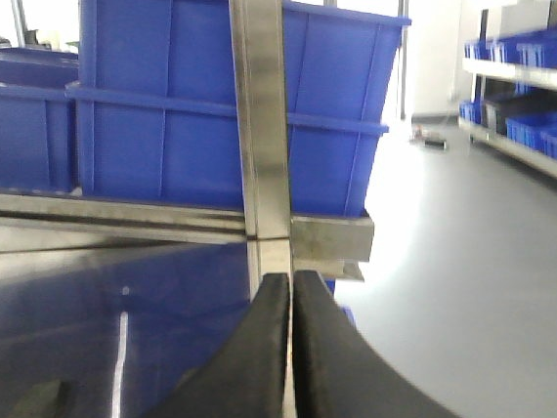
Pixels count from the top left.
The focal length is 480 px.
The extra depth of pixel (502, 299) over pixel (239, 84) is 162.0 cm.
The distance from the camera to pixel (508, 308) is 217.1 cm.
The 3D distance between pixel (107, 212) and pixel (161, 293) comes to 22.1 cm.
